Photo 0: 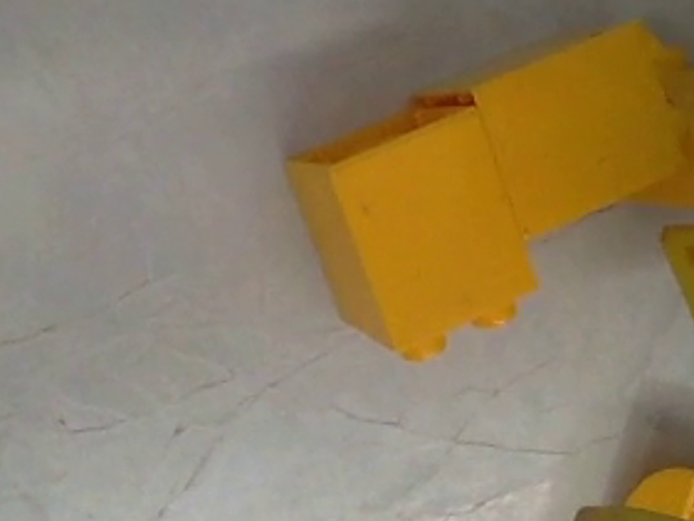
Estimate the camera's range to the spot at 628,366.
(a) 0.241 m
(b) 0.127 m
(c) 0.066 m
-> (a) 0.241 m
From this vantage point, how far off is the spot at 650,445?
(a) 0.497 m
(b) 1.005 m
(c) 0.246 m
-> (c) 0.246 m
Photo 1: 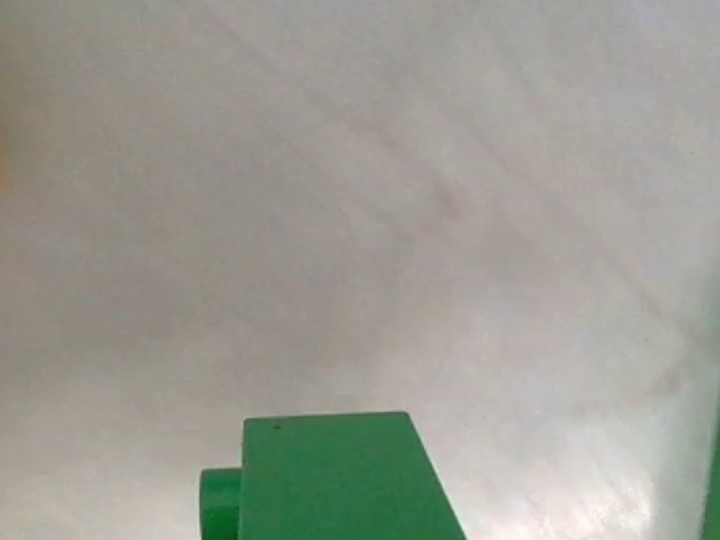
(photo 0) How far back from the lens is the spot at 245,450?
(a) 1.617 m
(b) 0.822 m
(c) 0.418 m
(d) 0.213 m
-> (d) 0.213 m
